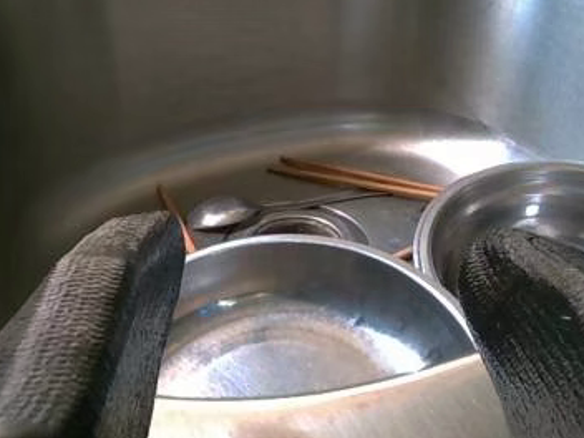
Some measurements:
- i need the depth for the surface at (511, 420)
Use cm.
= 9.3
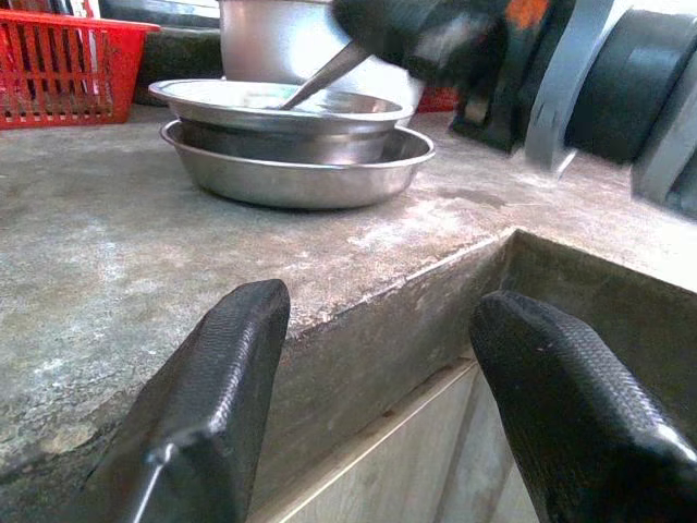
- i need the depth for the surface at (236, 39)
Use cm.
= 37.4
